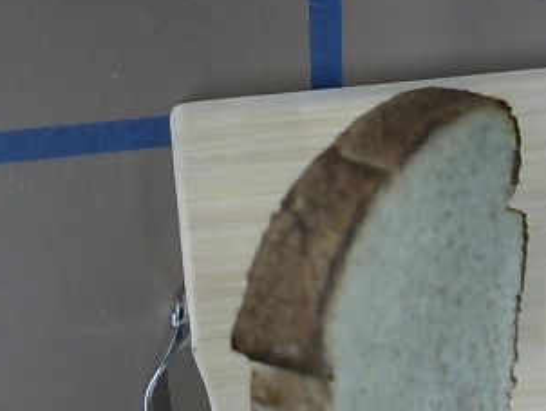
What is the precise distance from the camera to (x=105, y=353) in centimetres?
28.9

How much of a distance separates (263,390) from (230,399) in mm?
151

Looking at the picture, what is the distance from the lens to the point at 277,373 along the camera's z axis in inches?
5.45

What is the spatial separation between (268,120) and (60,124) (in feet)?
0.21

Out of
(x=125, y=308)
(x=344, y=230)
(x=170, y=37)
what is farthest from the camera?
(x=125, y=308)

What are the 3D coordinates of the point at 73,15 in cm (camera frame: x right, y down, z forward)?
(-5.9, -5.6, 24.6)

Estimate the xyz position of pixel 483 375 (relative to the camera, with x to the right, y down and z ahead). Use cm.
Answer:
(4.7, 3.8, 19.3)

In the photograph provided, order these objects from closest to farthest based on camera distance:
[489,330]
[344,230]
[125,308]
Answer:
[344,230] → [489,330] → [125,308]

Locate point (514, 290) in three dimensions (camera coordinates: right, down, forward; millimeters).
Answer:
(55, 19, 196)

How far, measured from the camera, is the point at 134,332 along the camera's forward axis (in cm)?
28.8

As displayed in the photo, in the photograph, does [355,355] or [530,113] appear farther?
[530,113]

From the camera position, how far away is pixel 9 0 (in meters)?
0.24

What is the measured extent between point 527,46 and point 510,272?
108 mm

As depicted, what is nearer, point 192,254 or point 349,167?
point 349,167

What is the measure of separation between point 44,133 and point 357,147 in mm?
140

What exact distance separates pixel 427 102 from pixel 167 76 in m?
0.12

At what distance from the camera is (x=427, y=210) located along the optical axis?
0.15 metres

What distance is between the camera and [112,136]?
0.26 meters

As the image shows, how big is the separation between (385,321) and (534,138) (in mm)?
143

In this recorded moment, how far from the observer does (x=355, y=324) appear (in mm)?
142

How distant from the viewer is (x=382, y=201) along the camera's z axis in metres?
0.14

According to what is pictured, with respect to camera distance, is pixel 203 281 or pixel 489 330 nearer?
pixel 489 330

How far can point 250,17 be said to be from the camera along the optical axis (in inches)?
10.01
